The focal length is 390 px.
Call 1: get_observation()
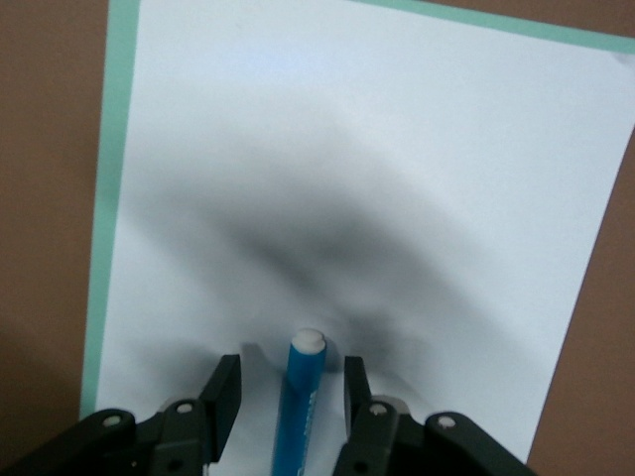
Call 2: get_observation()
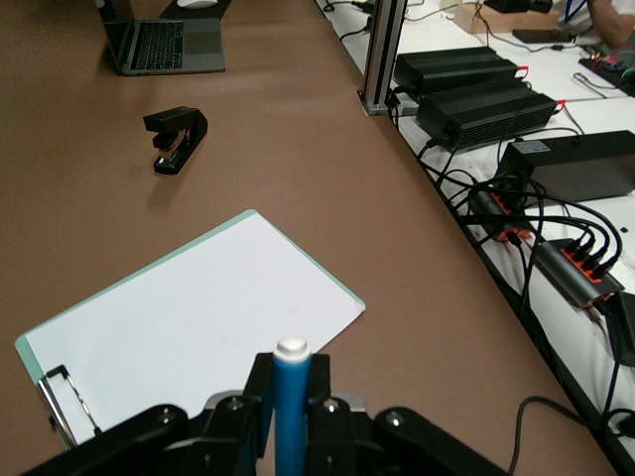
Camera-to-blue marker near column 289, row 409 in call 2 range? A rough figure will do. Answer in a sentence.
The camera is 146mm from the blue marker near column 289, row 409 in call 2.
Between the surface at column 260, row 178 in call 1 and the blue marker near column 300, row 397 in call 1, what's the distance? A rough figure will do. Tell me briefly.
Roughly 98mm in a straight line.
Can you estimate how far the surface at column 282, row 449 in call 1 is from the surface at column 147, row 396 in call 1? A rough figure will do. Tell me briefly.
~71mm
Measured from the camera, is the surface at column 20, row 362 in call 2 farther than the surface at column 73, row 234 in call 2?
No
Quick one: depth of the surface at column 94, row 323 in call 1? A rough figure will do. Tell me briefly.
182mm, roughly.
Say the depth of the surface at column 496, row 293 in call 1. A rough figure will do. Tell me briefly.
Somewhere near 173mm.
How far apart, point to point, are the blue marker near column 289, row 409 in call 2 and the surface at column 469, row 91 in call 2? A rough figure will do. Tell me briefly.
755mm or so.
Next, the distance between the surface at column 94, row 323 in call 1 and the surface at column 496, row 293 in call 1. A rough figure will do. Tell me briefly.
approx 188mm
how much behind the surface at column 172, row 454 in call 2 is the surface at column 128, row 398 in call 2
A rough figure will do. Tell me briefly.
Estimated 256mm.
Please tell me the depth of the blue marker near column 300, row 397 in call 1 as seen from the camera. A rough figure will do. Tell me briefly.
Estimated at 168mm.
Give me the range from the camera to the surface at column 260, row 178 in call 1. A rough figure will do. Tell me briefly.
Looks like 168mm.
